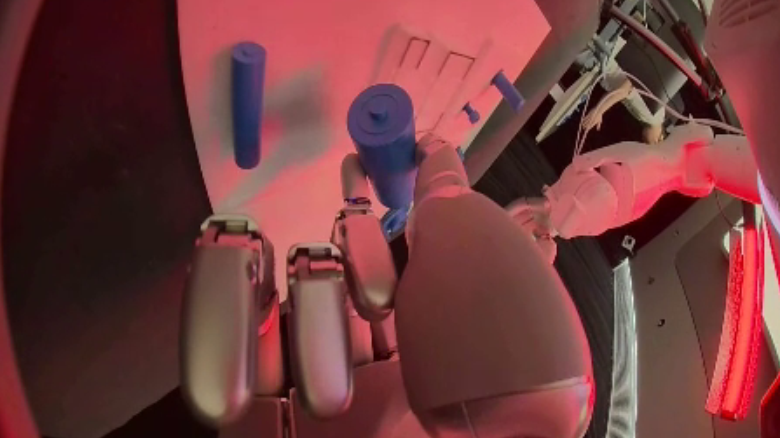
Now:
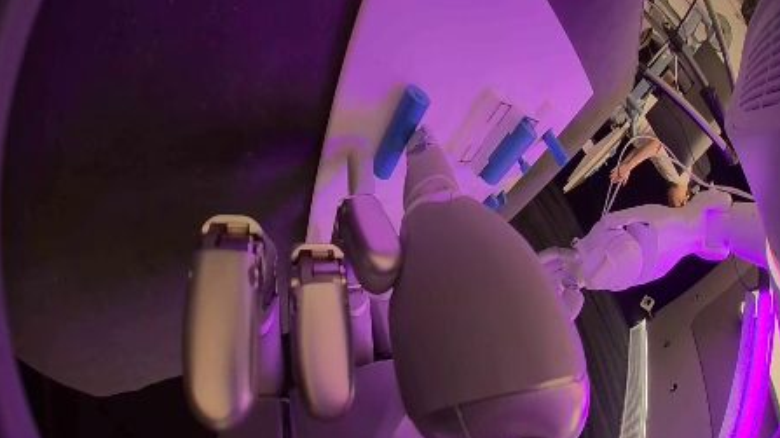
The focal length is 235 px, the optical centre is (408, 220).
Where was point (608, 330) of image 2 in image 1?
[590, 271]
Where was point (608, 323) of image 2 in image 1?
[589, 264]
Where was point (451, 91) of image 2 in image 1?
[341, 36]
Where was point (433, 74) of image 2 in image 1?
[307, 19]
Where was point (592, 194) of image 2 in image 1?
[565, 141]
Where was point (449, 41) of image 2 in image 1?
out of view
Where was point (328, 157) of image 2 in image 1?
[208, 147]
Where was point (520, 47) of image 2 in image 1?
out of view
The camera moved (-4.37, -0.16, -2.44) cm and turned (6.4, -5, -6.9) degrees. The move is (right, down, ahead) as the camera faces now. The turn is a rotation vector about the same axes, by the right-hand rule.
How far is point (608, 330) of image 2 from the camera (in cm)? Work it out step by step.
Same point in image 1: (590, 271)
Lens distortion: too large to triangulate
Depth by eye ≈ 159.6 cm
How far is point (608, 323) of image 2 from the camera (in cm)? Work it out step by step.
Same point in image 1: (589, 264)
Lens distortion: too large to triangulate
Depth by eye ≈ 163.9 cm
